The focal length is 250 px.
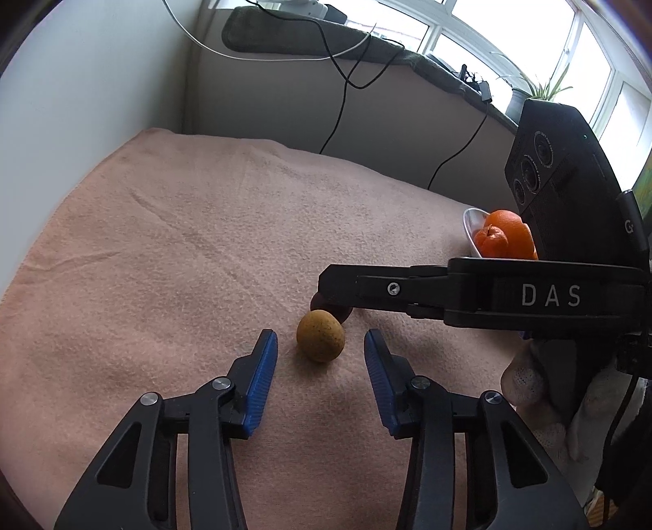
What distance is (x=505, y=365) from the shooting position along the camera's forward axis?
0.162 meters

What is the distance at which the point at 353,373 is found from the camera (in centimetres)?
13.0

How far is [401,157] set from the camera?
1.399ft

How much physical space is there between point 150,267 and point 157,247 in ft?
0.056

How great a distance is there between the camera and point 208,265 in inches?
5.80

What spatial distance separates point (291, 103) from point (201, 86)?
162 mm

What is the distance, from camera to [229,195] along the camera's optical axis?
193 mm

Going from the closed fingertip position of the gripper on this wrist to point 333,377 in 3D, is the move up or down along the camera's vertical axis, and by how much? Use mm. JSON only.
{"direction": "down", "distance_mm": 22}

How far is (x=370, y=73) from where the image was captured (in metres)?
0.307

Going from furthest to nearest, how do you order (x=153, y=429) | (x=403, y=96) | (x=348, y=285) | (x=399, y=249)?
(x=403, y=96)
(x=399, y=249)
(x=348, y=285)
(x=153, y=429)

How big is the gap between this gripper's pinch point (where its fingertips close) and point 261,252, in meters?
0.072

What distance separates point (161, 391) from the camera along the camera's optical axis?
3.61 inches

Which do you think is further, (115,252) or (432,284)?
(115,252)

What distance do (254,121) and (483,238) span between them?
387mm

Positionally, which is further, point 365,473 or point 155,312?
point 155,312

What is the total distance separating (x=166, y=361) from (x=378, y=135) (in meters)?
0.446

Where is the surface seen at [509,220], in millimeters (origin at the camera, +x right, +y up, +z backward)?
(218, 59, -226)

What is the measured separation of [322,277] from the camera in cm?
12.1

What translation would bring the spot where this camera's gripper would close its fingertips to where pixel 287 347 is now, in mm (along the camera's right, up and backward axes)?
(-18, -6, 0)

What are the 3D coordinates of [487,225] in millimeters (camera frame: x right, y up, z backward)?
(202, 55, -251)

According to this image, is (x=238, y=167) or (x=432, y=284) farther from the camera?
(x=238, y=167)

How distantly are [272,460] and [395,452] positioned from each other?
0.064 metres

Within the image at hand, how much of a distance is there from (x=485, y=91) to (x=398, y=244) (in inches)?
17.17

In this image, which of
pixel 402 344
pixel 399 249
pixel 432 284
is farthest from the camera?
pixel 399 249

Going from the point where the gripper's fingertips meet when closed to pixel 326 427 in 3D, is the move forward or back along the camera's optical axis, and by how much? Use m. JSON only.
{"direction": "back", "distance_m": 0.024}

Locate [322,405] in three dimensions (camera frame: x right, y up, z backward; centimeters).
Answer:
(0.0, -6.7, -11.4)

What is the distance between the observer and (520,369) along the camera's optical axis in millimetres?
83
